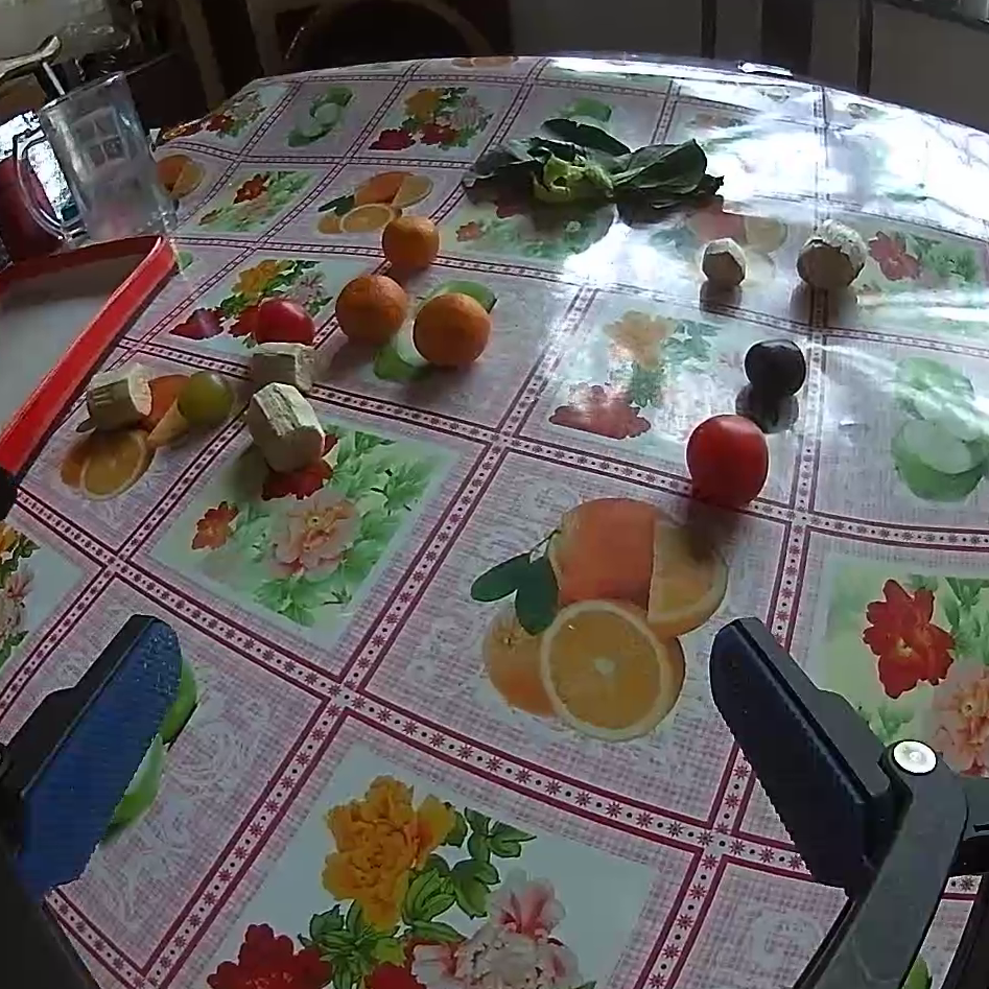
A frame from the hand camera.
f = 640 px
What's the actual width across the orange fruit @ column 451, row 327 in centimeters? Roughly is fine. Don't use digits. four centimetres
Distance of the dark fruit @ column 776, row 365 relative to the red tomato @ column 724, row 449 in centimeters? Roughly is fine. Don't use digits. six centimetres
